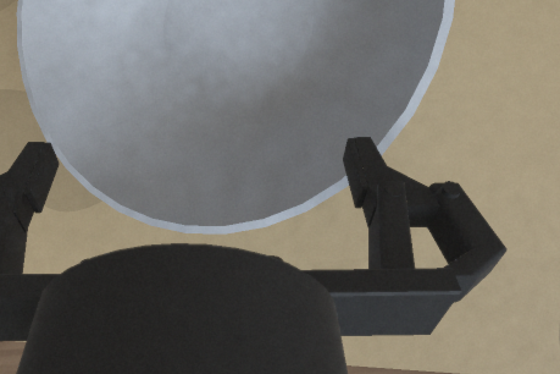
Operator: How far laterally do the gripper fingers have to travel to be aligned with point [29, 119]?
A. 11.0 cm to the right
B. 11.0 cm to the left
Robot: B.
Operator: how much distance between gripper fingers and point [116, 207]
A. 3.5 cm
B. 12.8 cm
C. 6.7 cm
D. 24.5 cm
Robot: C.
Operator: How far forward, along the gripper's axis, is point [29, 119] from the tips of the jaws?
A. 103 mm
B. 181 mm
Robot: A.
